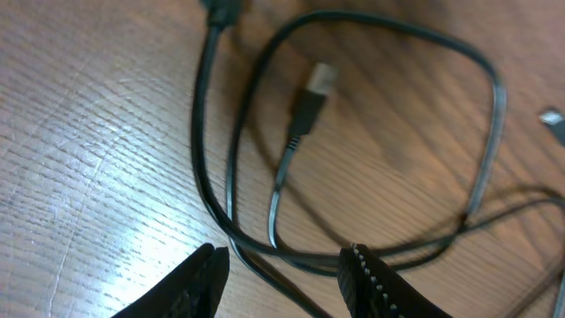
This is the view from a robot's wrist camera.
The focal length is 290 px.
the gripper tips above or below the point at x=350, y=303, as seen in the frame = Above.
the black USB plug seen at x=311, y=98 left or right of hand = Right.
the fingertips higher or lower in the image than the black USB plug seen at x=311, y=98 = Lower.
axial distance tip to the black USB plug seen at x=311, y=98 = 0.063 m.
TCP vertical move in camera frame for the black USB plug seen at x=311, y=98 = Up.
